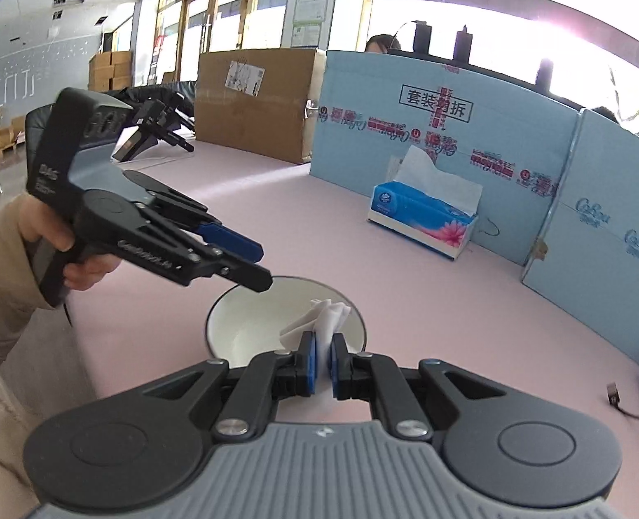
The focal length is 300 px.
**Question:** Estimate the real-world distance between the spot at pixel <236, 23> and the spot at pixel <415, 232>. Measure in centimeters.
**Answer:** 357.9 cm

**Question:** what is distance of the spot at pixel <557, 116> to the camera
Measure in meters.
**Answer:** 0.303 m

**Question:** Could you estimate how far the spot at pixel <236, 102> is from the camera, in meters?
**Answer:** 0.691 m

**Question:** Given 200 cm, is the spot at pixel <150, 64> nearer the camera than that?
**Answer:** no

